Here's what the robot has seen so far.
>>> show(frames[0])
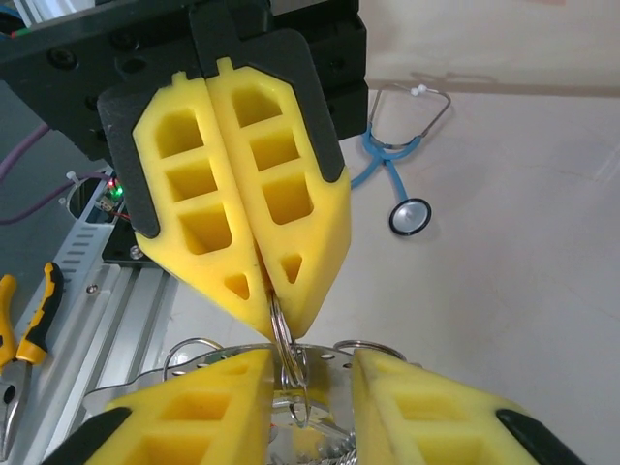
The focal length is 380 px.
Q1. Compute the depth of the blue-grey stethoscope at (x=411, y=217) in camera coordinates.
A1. 399 mm

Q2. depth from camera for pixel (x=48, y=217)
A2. 406 mm

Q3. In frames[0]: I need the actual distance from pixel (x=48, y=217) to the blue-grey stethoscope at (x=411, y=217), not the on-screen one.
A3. 387 mm

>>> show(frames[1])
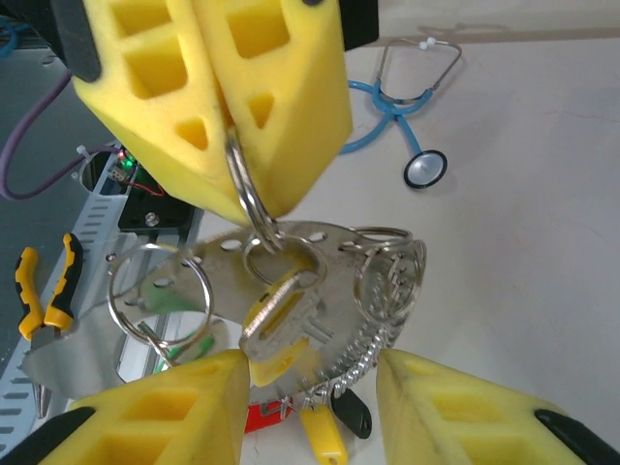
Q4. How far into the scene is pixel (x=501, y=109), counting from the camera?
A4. 470 mm

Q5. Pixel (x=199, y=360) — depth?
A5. 84 mm

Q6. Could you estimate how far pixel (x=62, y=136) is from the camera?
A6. 468 mm

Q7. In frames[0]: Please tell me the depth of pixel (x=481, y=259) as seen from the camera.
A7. 383 mm

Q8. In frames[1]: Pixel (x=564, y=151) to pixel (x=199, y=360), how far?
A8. 471 mm

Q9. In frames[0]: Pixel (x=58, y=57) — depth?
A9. 97 mm

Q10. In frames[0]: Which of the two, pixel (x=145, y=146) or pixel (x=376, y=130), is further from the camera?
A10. Pixel (x=376, y=130)

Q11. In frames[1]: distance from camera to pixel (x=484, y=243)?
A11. 348 mm

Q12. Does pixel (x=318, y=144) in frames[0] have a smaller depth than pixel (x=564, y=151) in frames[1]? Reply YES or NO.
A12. YES

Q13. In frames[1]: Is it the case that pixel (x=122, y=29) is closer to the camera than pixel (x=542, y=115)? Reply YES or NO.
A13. YES

